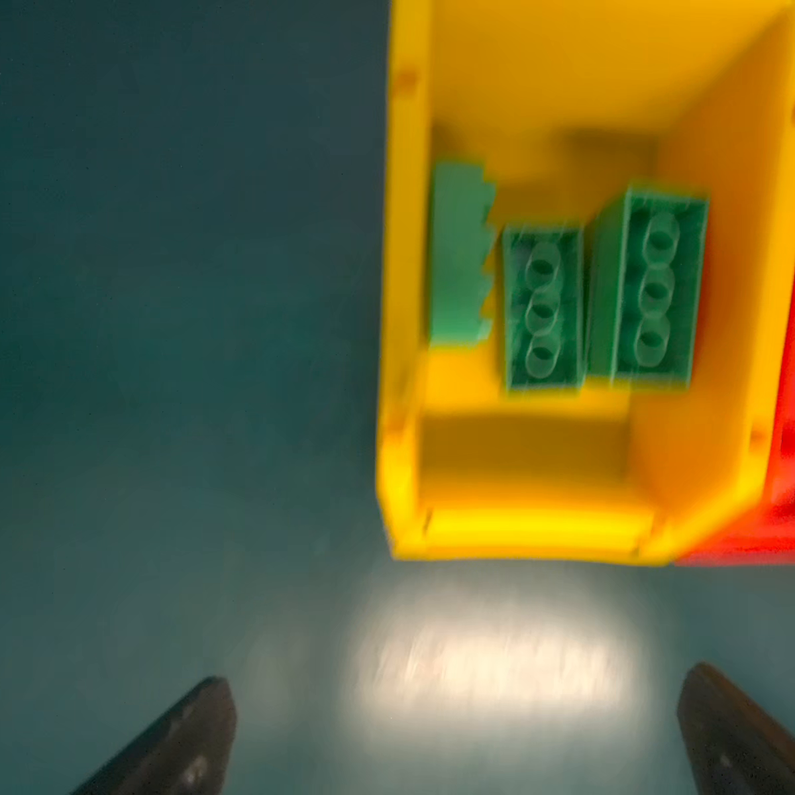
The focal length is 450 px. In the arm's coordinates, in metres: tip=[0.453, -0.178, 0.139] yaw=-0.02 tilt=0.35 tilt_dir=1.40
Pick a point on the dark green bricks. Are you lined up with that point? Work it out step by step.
Dark green bricks: pixel (543, 306)
Where the gripper would land: (434, 535)
Gap right in the picture ~ 0.046 m
Gap up in the picture ~ 0.084 m
Picture right, in the arm's axes = (cos(yaw), sin(yaw)) = (cos(-0.02), sin(-0.02)) = (1.000, -0.020)
Picture up, in the arm's axes = (-sin(yaw), cos(yaw)) = (0.020, 1.000)
Move = gap right * picture right + gap up * picture up = 0.046 * (1.000, -0.020) + 0.084 * (0.020, 1.000) = (0.048, 0.083) m
Target = tip + move = (0.453, -0.178) + (0.048, 0.083) = (0.501, -0.095) m
Distance to move = sqrt(0.048**2 + 0.083**2) = 0.096 m
Lined up (within 0.02 m)? 0.096 >= 0.02, so no
